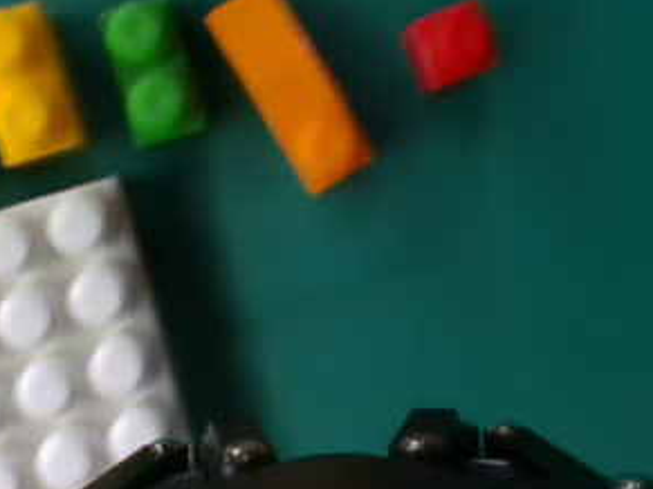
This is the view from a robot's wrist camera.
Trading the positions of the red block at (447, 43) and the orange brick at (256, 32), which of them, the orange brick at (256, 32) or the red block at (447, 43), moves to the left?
the red block

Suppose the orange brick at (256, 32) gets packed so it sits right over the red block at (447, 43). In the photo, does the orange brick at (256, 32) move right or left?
right

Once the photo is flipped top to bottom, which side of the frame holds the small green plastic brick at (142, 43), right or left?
left

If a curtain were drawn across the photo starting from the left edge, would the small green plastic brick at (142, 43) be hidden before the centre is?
yes

